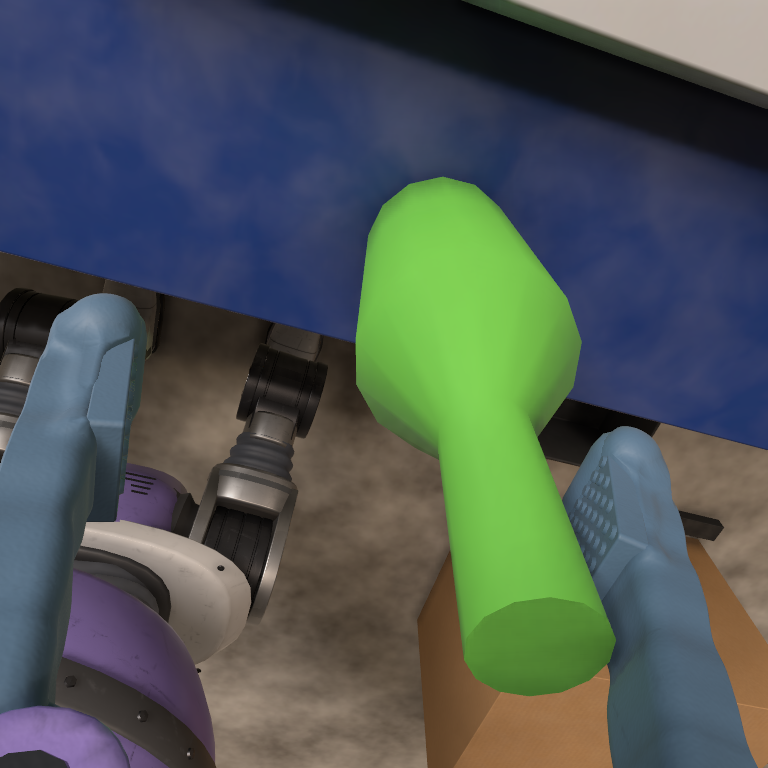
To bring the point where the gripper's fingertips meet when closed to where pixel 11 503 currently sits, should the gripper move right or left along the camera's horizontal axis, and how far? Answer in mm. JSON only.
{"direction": "left", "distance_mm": 45}

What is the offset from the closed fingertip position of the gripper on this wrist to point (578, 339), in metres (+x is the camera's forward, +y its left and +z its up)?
(0.039, -0.061, 0.020)

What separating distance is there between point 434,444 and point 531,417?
0.03 meters

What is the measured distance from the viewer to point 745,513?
1.50m

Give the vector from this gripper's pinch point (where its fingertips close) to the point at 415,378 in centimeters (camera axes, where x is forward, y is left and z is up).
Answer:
(1.8, -1.1, 0.9)

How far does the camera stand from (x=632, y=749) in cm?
8.1

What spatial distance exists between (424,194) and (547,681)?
19.5 centimetres

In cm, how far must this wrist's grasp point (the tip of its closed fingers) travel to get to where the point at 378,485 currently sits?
133.5

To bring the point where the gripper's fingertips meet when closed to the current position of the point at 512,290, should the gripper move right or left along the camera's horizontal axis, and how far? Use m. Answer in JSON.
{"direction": "right", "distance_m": 0.038}

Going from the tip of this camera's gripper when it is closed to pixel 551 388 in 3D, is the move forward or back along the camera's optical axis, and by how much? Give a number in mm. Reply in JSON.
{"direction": "forward", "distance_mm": 20}

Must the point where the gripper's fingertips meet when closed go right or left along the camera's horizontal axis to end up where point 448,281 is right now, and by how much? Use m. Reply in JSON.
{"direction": "right", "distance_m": 0.020}

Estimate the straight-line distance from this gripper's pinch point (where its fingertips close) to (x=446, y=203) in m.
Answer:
0.12

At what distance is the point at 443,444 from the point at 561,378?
46 mm

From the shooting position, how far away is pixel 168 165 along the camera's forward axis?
26.5cm

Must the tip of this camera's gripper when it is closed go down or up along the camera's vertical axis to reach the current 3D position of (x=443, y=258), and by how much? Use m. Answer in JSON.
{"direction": "up", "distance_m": 0.043}

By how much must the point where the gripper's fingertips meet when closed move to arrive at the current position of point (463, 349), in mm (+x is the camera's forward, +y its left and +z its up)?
(12, -23, 16)

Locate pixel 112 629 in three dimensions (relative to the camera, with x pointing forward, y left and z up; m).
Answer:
(0.453, 0.210, -0.190)

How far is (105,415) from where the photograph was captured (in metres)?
0.09

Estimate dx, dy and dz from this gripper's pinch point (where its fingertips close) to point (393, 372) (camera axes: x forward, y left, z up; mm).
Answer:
(25, -5, 10)

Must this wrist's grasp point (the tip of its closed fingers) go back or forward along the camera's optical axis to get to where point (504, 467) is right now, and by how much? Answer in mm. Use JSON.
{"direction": "back", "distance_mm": 20}
